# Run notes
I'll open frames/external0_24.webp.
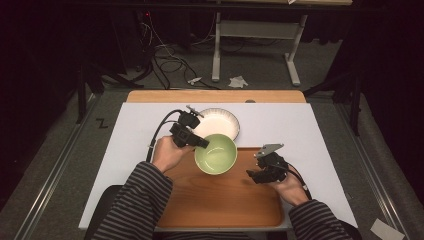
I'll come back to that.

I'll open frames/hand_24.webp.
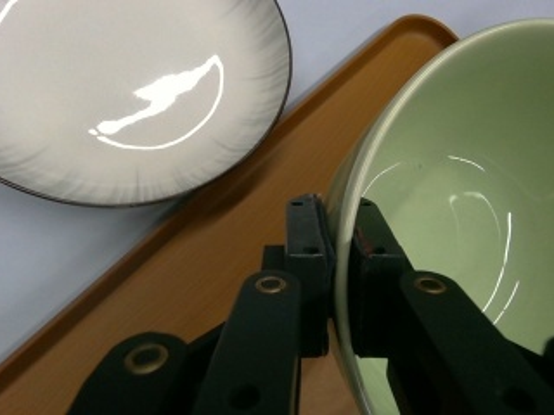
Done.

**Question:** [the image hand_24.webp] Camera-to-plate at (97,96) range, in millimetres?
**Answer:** 207

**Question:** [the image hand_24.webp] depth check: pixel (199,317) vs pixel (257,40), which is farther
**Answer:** pixel (257,40)

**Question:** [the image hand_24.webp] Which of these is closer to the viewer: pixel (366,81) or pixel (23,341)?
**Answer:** pixel (23,341)

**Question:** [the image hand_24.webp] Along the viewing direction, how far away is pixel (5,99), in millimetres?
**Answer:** 193

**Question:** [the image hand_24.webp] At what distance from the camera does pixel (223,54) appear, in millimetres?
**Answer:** 231

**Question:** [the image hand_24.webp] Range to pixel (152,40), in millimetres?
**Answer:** 223

